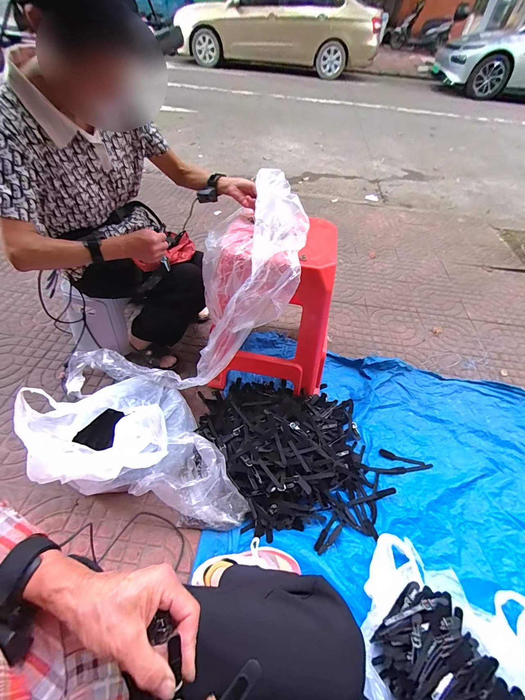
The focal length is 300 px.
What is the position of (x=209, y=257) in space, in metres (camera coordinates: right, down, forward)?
(-0.142, -0.248, 0.794)

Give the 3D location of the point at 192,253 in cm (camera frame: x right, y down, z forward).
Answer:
(-21.7, -29.9, 91.5)

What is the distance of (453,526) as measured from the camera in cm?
79.8

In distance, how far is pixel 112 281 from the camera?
90.5 centimetres

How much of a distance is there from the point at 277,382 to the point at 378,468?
420mm

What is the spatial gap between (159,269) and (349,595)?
0.930 metres

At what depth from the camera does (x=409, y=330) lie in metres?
1.355

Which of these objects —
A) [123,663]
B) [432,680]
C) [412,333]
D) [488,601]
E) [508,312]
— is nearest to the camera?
[123,663]

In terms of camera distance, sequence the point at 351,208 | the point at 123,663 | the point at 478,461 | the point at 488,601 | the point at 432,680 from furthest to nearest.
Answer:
1. the point at 351,208
2. the point at 478,461
3. the point at 488,601
4. the point at 432,680
5. the point at 123,663

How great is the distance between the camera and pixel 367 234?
2.014 meters

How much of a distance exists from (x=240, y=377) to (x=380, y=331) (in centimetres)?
70.7

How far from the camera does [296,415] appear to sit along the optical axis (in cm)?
87.1

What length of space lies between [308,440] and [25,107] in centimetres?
97.1

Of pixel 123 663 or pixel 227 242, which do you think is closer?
pixel 123 663

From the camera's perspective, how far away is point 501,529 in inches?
31.75

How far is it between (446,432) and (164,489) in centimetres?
90.9

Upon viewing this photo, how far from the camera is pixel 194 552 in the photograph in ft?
2.339

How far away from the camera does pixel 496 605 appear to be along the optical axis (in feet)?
2.212

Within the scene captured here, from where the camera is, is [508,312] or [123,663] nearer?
[123,663]

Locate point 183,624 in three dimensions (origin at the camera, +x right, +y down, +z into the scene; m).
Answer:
(-0.068, 0.235, 0.254)

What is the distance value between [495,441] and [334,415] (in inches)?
21.97

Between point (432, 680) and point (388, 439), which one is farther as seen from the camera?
point (388, 439)

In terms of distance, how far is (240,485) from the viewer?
0.778m
